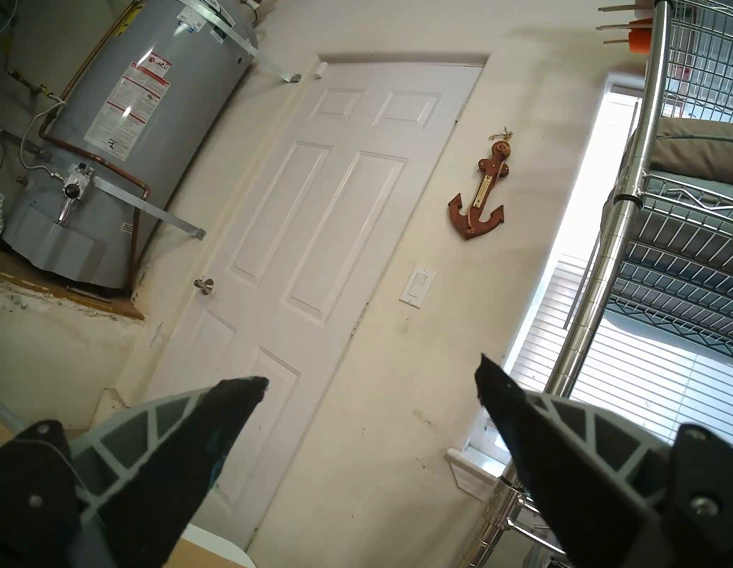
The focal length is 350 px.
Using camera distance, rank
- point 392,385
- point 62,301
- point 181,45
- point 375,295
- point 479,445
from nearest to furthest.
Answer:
point 479,445
point 392,385
point 375,295
point 62,301
point 181,45

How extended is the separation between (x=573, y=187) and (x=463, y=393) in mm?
617

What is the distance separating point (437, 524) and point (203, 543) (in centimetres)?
63.0

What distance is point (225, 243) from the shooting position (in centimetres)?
149.8

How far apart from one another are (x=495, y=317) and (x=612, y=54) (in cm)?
92.2

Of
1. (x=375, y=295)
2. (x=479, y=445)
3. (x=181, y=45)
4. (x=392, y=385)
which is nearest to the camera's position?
(x=479, y=445)

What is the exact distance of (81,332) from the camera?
1298mm

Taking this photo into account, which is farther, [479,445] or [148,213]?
[148,213]

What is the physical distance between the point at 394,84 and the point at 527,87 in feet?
1.749

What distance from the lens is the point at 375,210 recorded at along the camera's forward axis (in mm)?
1175

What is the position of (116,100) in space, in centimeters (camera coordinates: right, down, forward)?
(-105.1, -77.8, 127.0)

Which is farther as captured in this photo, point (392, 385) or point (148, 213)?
point (148, 213)

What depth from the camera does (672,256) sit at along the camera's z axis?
1.330 feet

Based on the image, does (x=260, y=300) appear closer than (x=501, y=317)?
No

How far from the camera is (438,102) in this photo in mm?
1193

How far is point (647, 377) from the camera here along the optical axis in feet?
2.347

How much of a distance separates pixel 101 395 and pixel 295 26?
2180mm

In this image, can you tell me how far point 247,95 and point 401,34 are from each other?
34.07 inches

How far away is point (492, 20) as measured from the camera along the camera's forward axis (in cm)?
116.8

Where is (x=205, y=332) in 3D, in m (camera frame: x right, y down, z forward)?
(-0.671, 0.198, 1.388)

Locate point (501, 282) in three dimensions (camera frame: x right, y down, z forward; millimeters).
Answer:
(353, -7, 885)

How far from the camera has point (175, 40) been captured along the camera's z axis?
133.4 cm

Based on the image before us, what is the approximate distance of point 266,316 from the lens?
4.126ft
